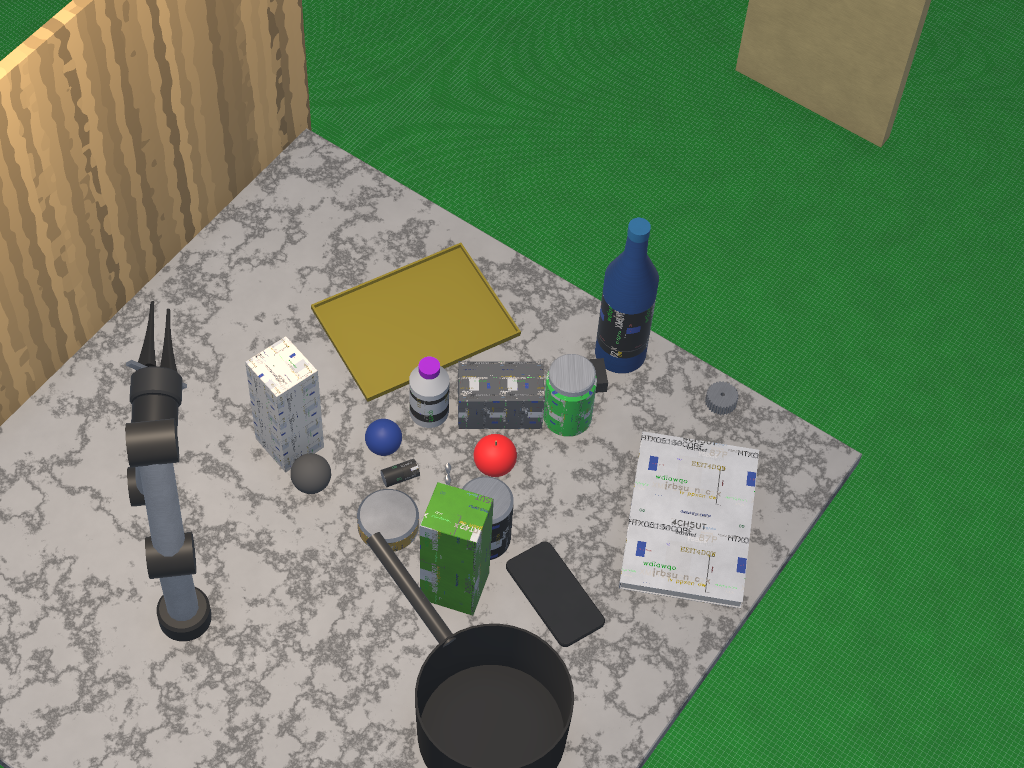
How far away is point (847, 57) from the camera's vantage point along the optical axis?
403.7cm

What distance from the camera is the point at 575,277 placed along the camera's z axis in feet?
12.962

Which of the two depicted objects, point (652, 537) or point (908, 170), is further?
point (908, 170)

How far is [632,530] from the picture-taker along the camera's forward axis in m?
2.670

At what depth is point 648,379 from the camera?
2830 millimetres

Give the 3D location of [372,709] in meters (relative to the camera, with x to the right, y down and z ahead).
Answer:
(-0.182, 0.425, 2.529)

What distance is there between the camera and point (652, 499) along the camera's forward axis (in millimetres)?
2698

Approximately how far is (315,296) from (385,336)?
12.9 cm

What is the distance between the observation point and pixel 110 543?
264.8 centimetres

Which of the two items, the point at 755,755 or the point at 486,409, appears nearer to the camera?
the point at 486,409

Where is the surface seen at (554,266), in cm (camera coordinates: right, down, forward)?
(8.7, -24.1, 396.4)

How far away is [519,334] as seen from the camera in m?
2.860

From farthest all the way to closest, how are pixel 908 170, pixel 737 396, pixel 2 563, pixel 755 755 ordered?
pixel 908 170 → pixel 755 755 → pixel 737 396 → pixel 2 563

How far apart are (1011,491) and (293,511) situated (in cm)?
162.5

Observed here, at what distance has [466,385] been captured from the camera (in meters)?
2.722

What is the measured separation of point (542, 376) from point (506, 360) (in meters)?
0.118

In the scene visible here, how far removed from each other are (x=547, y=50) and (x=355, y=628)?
6.648 ft

